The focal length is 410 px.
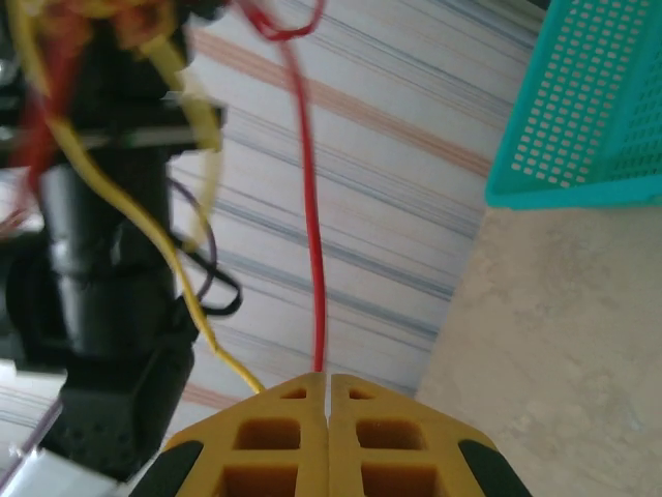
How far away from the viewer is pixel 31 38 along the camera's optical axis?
0.129 metres

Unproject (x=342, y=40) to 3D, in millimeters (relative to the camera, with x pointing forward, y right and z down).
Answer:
(650, 23, -329)

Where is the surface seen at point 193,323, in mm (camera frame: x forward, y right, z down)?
(238, -79, 45)

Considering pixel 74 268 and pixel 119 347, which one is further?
pixel 119 347

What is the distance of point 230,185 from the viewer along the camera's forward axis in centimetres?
64.2

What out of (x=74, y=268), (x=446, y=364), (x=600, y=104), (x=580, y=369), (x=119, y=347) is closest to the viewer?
(x=74, y=268)

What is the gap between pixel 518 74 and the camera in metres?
0.698

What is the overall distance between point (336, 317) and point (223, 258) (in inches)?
8.21

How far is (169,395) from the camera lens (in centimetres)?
23.1

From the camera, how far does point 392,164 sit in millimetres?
679

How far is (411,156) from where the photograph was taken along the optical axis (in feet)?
2.240

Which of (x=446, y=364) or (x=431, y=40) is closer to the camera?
(x=446, y=364)

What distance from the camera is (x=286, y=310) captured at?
0.670 metres

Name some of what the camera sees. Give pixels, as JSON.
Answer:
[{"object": "red strand", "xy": [314, 249]}]

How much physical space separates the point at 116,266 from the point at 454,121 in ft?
2.076

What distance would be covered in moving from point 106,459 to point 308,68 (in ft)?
1.935

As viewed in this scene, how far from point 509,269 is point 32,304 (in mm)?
503

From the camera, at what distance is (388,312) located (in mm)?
695
